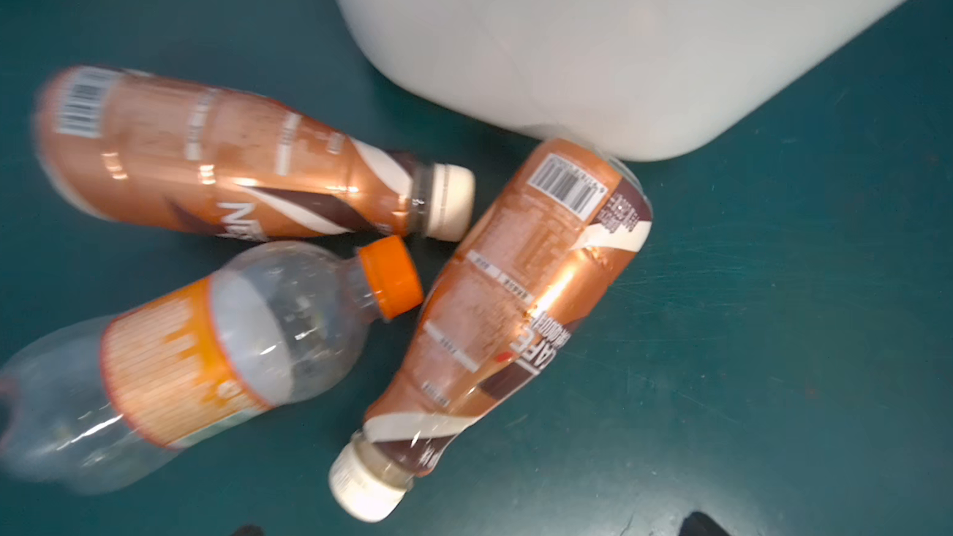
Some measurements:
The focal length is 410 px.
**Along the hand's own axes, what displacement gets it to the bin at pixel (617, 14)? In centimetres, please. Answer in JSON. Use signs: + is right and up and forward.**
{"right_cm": 4.6, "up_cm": 10.3, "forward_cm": 8.0}

